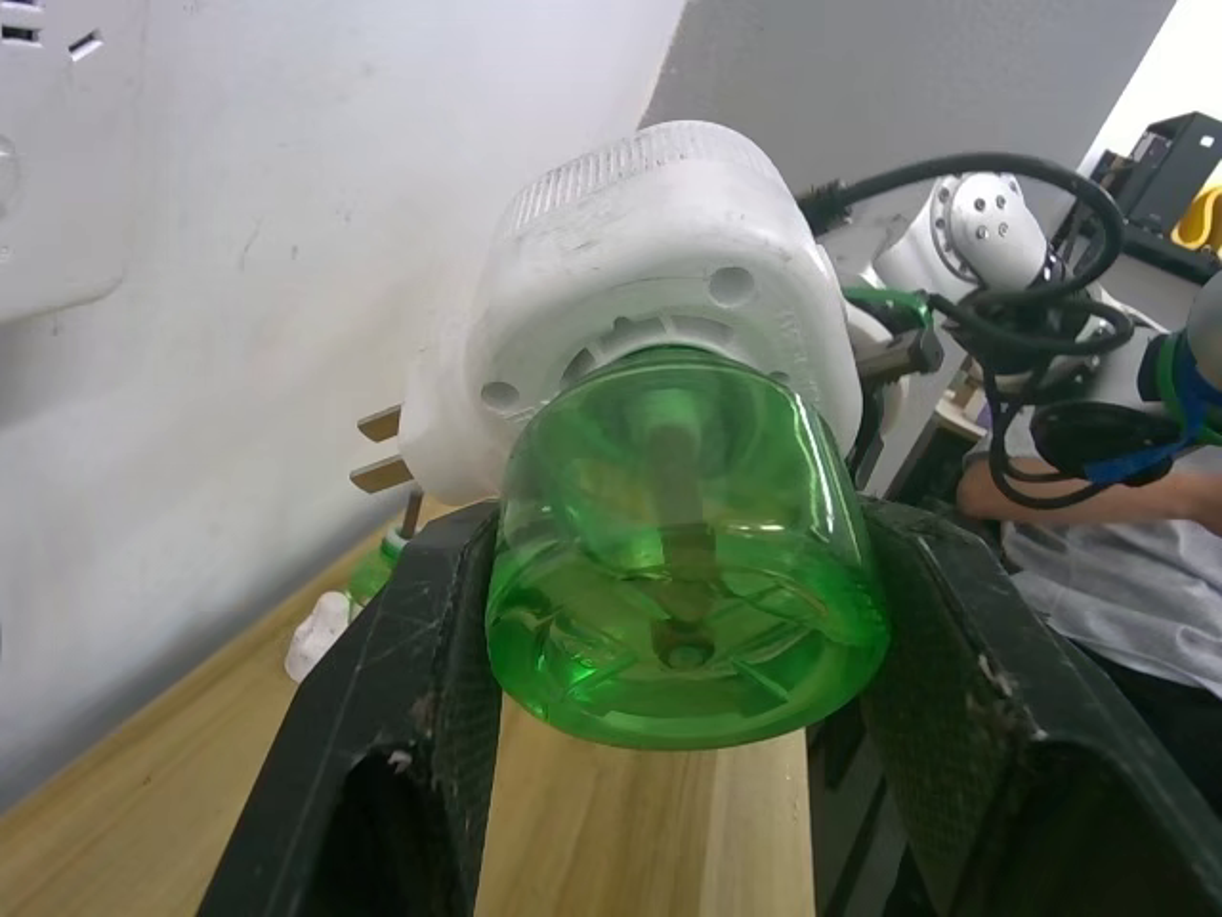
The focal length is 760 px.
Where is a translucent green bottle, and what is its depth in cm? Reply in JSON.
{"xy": [684, 597], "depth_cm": 7.6}
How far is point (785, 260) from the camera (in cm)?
9.4
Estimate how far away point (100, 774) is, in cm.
25.5
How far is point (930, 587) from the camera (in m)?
0.07
